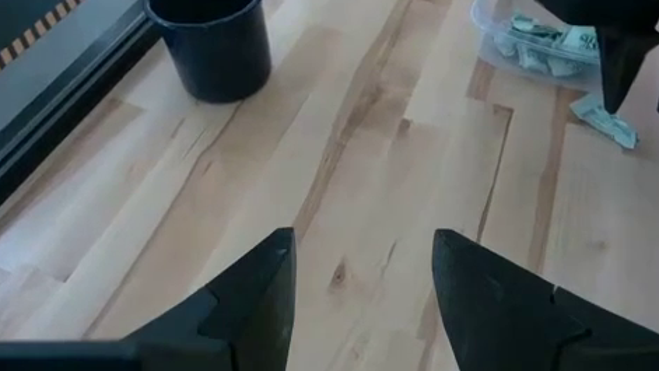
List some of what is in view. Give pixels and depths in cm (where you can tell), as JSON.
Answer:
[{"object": "loose packet", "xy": [605, 121], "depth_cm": 37.5}, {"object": "round black cup", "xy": [209, 27], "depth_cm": 34.4}, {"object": "clear plastic tub", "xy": [487, 9]}]

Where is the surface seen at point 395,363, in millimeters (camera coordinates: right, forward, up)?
(40, 282, -109)

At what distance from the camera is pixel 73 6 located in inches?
77.75

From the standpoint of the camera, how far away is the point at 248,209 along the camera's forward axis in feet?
1.144

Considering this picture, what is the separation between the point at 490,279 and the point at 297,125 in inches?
12.92

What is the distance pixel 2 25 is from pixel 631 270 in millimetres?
2389

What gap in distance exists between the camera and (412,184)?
355mm

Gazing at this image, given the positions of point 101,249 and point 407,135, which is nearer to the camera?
point 101,249

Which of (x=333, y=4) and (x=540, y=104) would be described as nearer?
(x=540, y=104)

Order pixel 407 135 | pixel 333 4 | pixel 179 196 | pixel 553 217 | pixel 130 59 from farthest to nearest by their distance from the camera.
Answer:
pixel 333 4 → pixel 130 59 → pixel 407 135 → pixel 179 196 → pixel 553 217

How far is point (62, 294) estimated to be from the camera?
0.316 metres

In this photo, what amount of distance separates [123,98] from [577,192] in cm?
39.9

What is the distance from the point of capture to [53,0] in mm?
1977

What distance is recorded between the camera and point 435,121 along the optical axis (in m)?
0.389

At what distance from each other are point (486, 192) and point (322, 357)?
172mm

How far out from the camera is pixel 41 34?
1894 millimetres

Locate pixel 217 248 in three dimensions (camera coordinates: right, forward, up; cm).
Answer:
(-8.2, 33.1, -4.6)

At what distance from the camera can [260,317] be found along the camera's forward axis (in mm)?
72
